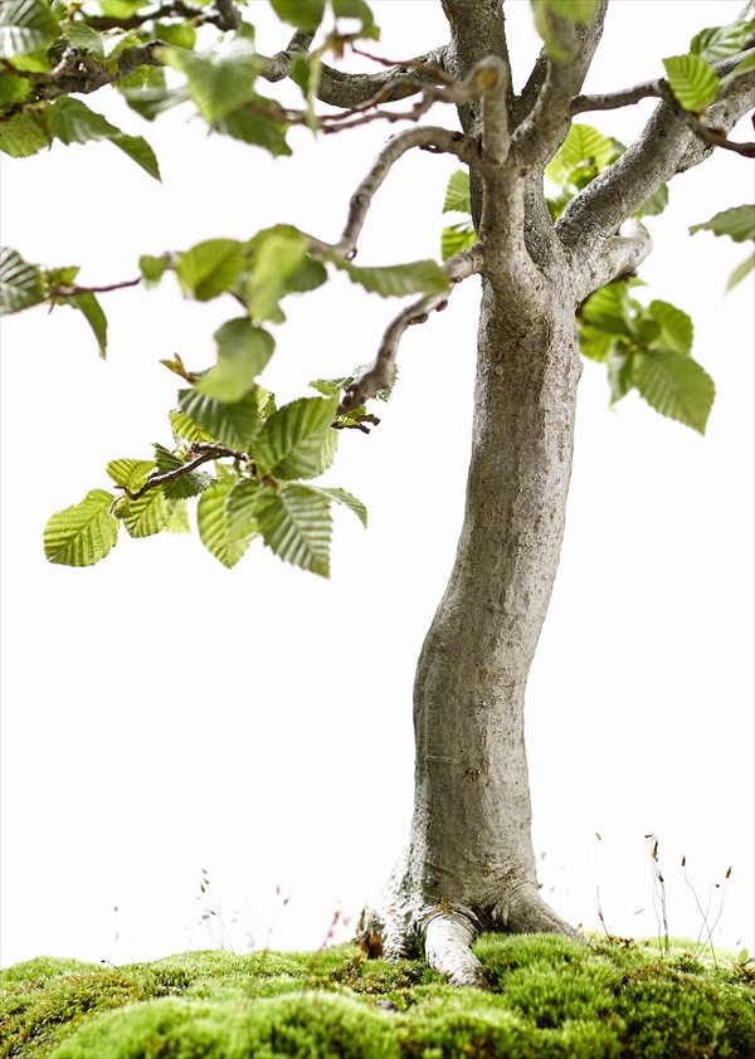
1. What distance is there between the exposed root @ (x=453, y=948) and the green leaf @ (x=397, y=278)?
26.0 centimetres.
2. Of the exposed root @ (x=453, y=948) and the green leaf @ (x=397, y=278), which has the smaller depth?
The green leaf.
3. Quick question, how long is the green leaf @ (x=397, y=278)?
3.3 centimetres.
